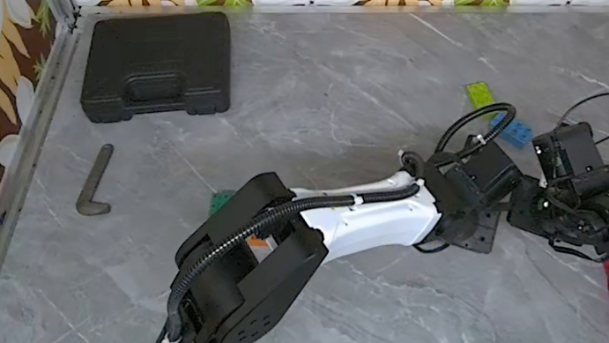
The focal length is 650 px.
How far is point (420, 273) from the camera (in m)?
0.913
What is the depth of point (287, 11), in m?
1.267
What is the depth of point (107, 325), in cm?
86.7
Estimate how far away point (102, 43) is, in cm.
110.6
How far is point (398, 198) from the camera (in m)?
0.630
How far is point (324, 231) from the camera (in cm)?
54.2
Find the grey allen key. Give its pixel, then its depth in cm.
(85, 204), 96.9 cm
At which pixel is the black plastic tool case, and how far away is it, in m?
(127, 71), 1.059 m
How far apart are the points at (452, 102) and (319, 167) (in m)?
0.257
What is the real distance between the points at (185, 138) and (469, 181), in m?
0.511
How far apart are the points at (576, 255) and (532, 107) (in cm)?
38.9
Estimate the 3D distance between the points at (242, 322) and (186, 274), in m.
0.072
